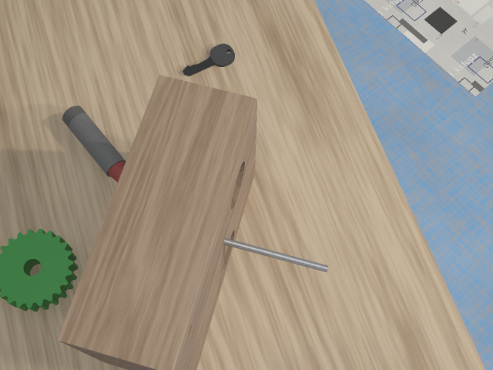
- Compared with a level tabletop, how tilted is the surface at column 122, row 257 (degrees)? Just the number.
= 0
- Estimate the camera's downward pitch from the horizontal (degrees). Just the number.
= 68
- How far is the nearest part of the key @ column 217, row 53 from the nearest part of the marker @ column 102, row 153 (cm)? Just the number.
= 7.6
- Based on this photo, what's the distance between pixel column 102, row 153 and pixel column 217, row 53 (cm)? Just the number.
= 11.9
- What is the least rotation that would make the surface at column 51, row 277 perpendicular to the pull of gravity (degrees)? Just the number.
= 0
